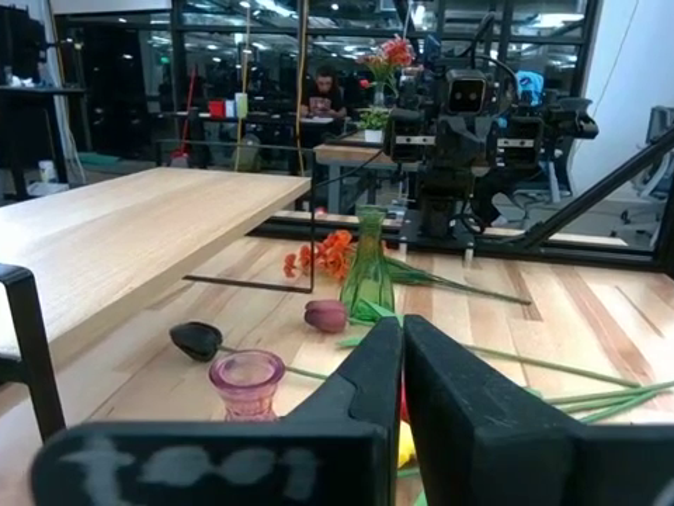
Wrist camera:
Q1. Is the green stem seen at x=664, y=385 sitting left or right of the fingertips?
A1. right

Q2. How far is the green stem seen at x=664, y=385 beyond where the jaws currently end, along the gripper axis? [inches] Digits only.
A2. 10.4

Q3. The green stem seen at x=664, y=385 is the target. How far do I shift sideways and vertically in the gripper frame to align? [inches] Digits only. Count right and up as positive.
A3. [10.8, -8.0]

